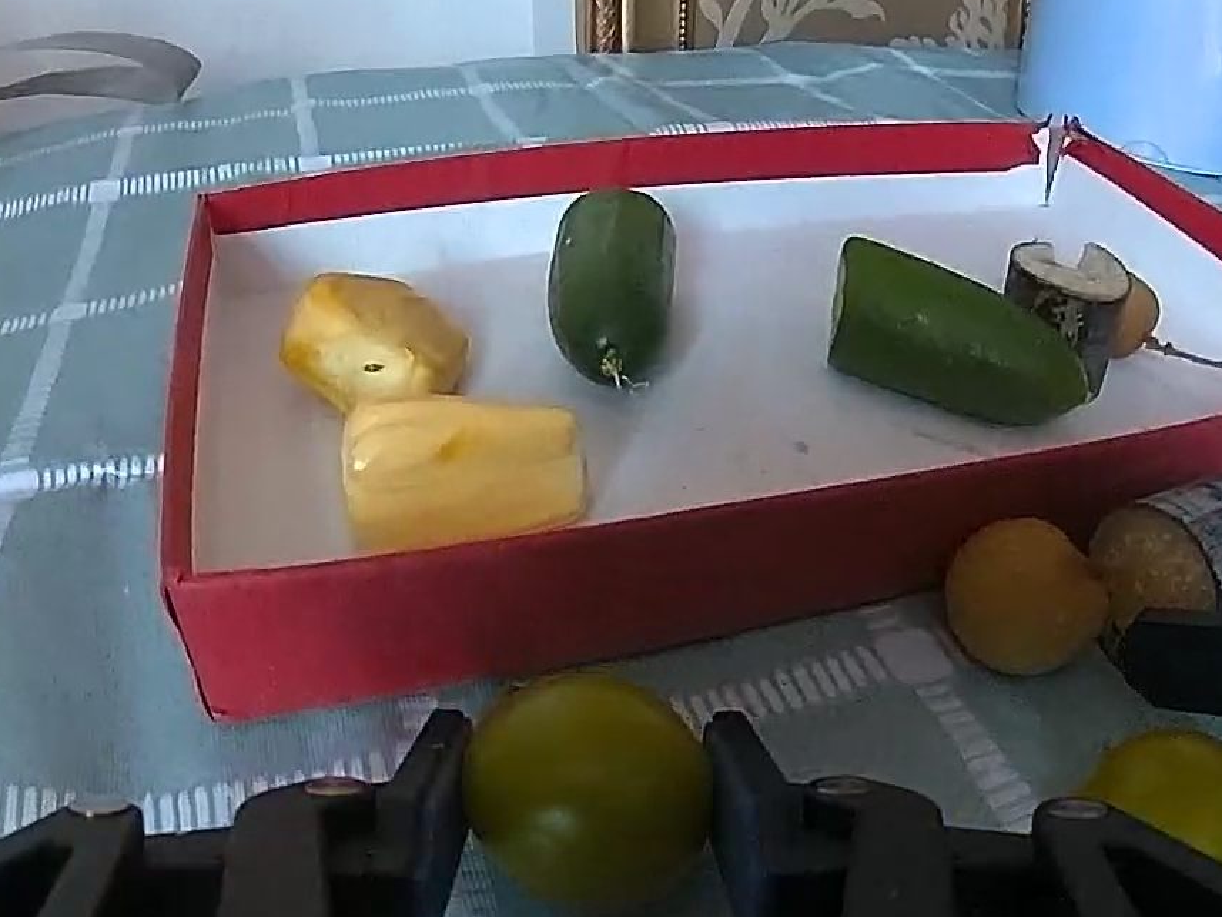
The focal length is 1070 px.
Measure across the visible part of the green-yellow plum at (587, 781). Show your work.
Actual size ≈ 3.1 cm
Edge pixels: (587, 673), (587, 907)
Size in the image = 907 - 673 = 234 px
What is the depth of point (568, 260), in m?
0.266
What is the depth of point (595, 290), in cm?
25.4
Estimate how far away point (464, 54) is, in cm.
73.9
